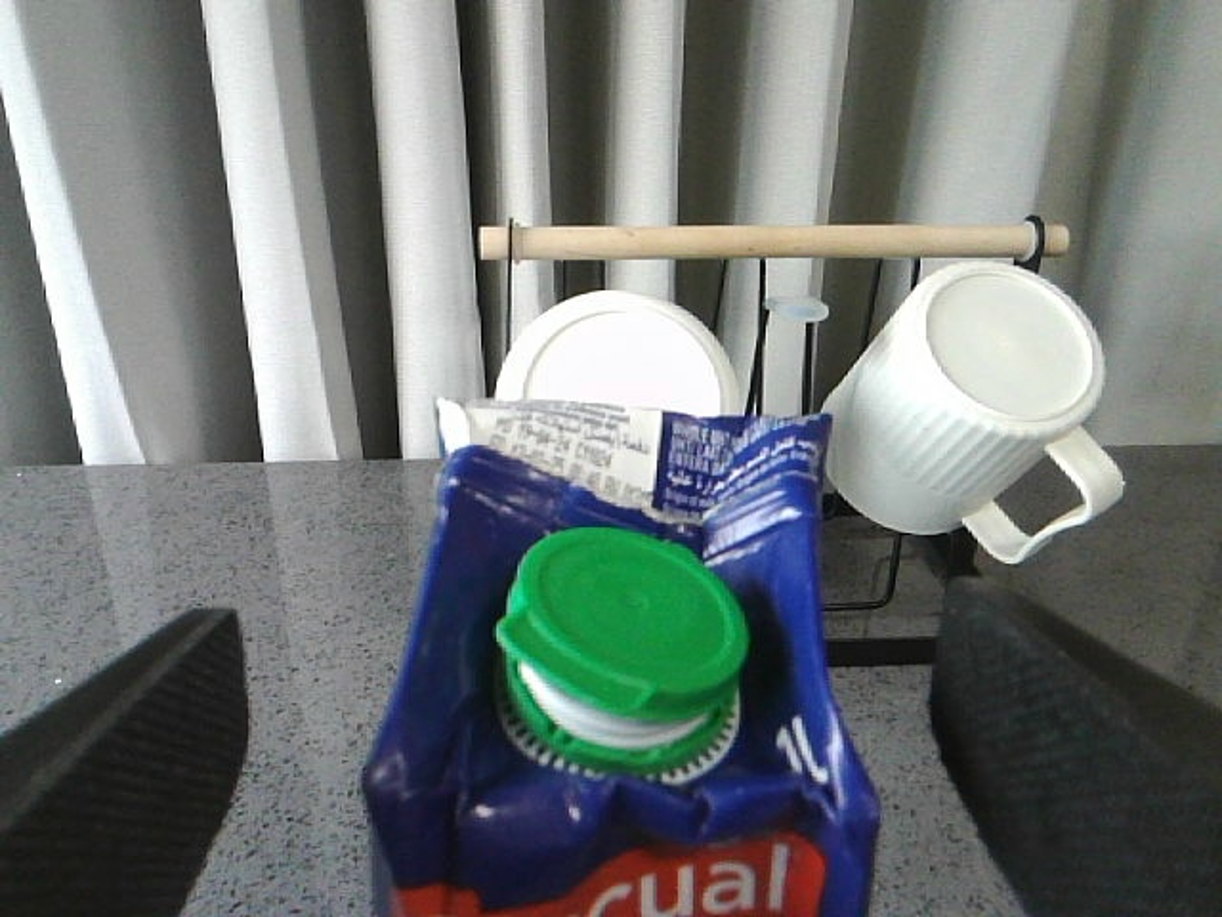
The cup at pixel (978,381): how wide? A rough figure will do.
4 inches
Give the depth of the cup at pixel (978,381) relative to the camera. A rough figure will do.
13 inches
